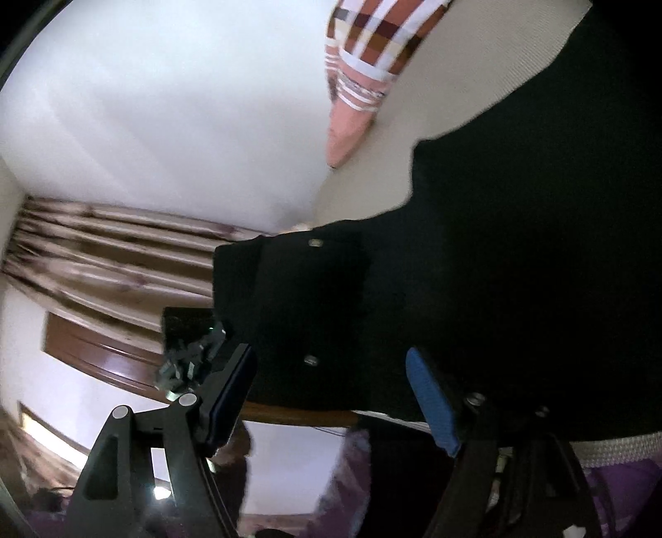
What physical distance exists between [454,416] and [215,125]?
98.9 cm

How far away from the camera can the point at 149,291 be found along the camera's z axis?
44.65 inches

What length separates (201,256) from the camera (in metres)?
1.21

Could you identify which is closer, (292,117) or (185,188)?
(292,117)

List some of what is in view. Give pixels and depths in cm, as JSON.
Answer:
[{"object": "black pants", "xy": [516, 248], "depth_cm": 10.8}]

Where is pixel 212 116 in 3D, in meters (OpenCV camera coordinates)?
(-0.411, -0.573, 0.670)

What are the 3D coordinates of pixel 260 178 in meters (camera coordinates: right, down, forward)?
(-0.308, -0.447, 1.002)

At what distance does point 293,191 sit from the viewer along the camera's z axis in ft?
3.51

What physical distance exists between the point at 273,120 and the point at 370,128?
432mm

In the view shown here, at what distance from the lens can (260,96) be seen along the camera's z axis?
612 mm

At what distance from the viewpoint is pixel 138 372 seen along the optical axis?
42.66 inches

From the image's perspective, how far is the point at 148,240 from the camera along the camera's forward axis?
1129 mm

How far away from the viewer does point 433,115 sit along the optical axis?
0.23m

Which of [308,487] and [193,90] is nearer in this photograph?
[193,90]

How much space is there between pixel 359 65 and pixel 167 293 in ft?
4.35

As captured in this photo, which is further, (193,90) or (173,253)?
(173,253)

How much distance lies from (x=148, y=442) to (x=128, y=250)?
4.876 ft

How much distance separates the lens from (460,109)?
18.5cm
